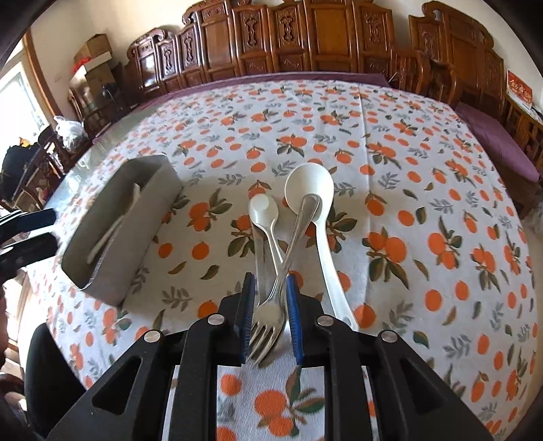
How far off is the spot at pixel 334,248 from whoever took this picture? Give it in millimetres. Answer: 192
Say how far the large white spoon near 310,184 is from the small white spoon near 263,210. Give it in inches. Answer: 2.3
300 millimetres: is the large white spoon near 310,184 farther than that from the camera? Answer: Nope.
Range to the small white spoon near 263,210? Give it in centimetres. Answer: 20.9
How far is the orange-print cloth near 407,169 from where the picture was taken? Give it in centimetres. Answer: 23.5
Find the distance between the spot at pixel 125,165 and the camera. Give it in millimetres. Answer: 276
